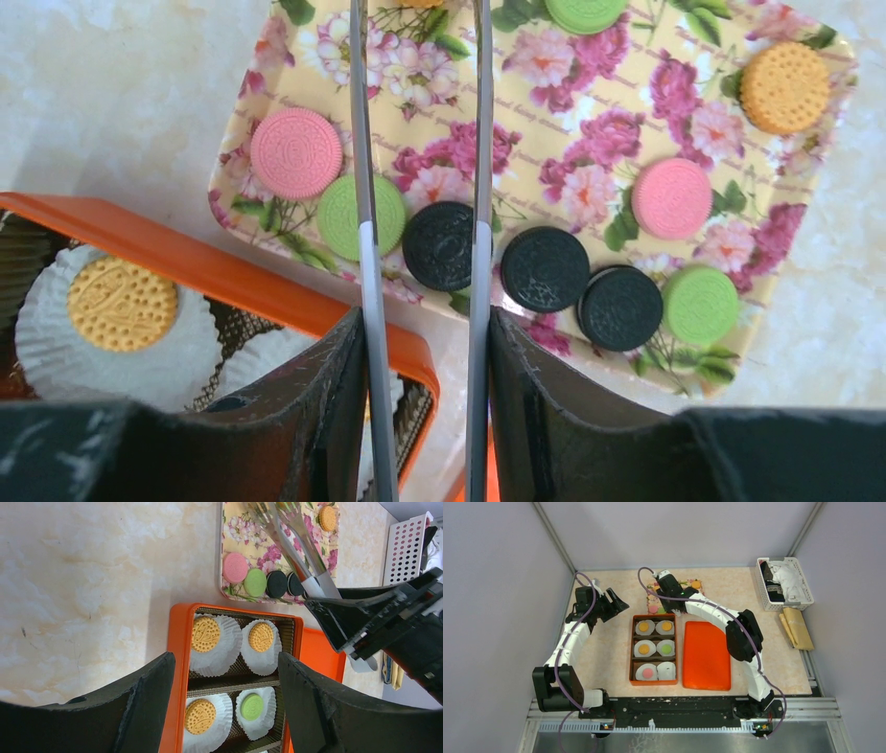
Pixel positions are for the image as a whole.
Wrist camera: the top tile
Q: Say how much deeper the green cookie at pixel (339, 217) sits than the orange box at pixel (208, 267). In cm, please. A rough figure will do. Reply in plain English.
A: Depth difference is 3 cm.
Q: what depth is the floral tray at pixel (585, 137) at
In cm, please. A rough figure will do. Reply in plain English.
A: Approximately 24 cm.
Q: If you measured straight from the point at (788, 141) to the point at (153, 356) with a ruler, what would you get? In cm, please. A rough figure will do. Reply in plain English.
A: approx 36 cm
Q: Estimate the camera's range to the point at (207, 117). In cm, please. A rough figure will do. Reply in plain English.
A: The camera is 23 cm from the point at (207, 117).
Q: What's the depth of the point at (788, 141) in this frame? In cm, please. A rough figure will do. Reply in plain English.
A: Roughly 26 cm.
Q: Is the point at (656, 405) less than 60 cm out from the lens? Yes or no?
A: yes
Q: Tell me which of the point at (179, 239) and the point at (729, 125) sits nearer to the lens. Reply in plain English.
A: I'd say the point at (179, 239).
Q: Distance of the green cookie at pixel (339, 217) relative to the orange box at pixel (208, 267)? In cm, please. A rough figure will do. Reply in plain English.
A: It comes to 6 cm.
